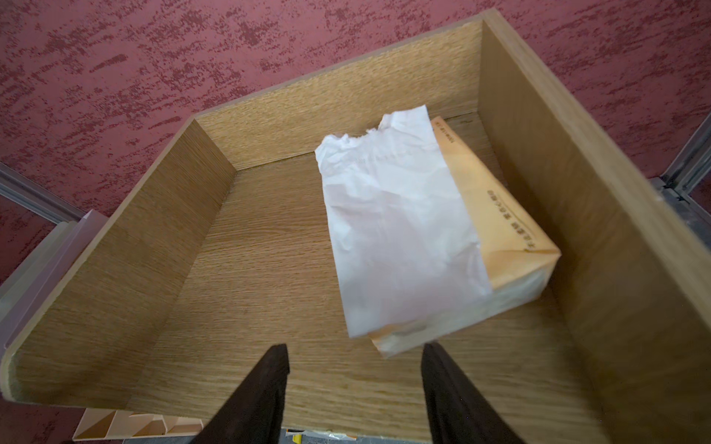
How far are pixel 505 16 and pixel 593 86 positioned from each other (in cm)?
17.4

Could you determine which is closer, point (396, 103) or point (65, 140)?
point (396, 103)

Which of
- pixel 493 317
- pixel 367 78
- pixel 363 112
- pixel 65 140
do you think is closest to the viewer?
pixel 493 317

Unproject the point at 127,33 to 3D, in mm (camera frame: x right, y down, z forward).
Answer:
(-280, -217, 312)

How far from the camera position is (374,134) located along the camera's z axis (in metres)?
0.175

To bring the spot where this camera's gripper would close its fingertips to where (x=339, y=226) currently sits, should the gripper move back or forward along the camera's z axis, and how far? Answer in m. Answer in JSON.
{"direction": "forward", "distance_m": 0.047}

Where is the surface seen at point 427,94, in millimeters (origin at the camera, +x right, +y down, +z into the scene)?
(81, -120, 261)

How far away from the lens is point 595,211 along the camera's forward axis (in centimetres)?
9.9

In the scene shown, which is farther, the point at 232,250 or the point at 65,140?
the point at 65,140

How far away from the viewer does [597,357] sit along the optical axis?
112mm

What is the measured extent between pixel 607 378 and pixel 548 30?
369 millimetres

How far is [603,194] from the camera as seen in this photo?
9.4cm

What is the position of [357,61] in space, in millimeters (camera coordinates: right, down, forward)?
(7, -143, 244)

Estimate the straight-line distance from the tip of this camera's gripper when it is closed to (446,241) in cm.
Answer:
6.6

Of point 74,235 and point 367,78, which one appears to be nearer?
point 367,78

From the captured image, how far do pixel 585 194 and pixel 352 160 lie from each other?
4.61 inches

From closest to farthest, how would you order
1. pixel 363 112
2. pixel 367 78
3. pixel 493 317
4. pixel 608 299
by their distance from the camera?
1. pixel 608 299
2. pixel 493 317
3. pixel 367 78
4. pixel 363 112

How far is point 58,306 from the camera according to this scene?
6.57 inches

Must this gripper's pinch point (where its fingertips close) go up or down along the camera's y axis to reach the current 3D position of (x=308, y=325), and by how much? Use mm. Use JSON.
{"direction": "down", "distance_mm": 24}

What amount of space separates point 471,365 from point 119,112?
1.815ft

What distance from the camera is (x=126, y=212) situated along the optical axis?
213 mm

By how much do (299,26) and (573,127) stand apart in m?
0.313

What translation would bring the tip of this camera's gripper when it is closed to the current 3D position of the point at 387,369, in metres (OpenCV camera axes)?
(0.022, 0.036, 0.058)

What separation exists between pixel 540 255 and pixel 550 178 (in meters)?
0.043

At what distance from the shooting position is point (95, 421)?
0.461 meters

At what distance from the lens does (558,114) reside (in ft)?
0.387

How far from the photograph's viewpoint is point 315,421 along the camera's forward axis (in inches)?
5.86
